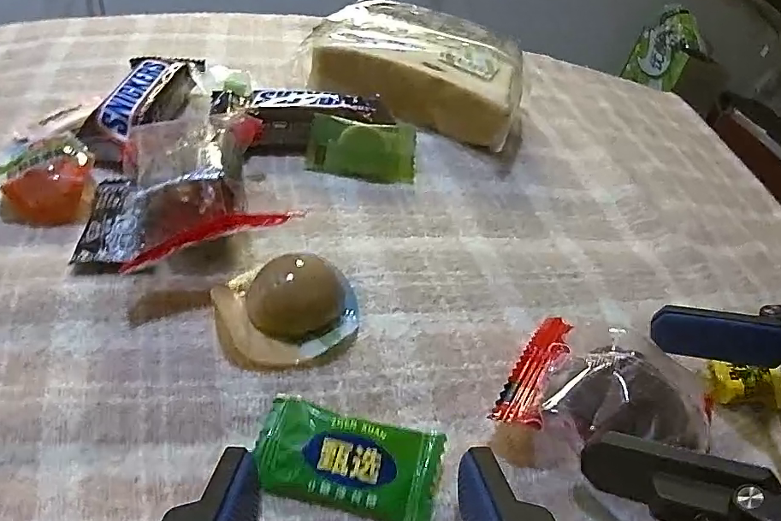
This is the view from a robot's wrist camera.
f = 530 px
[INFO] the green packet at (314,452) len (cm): 4.6
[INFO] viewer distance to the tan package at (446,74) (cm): 23.9
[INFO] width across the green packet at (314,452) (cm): 2.3
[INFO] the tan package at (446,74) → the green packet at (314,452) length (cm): 20.0
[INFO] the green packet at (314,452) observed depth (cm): 12.8
